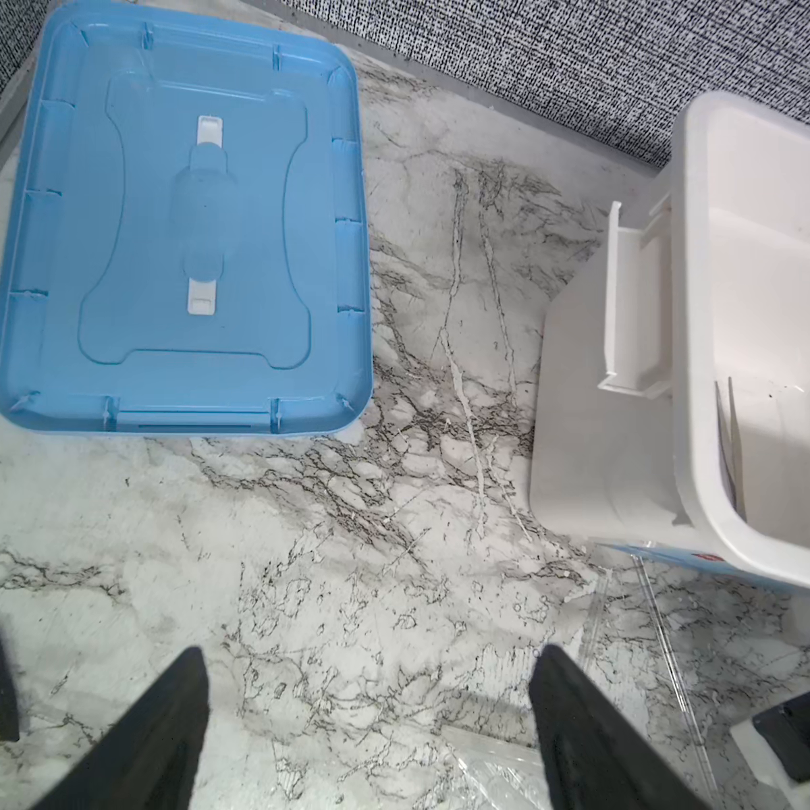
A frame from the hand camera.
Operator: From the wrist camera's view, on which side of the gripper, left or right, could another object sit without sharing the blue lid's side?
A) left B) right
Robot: B) right
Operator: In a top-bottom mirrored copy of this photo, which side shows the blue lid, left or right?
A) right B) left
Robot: B) left
